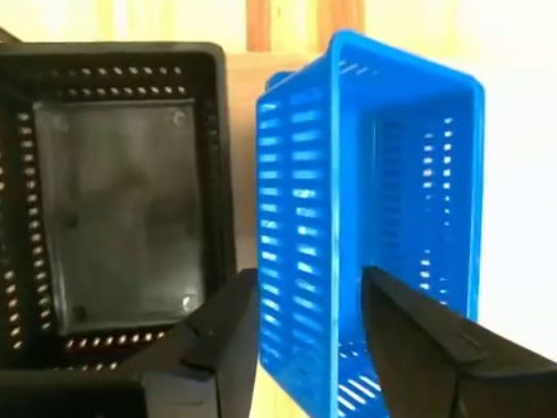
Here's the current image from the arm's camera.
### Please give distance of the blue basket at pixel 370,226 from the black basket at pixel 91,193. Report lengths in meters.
Just about 0.171 meters.

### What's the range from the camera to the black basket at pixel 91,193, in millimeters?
The camera is 229 millimeters from the black basket at pixel 91,193.

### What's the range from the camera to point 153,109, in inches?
That's 9.0 inches.

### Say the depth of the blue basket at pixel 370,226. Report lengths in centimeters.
Roughly 26.7 centimeters.

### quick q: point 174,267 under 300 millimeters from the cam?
yes

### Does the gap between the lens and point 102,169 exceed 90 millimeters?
yes

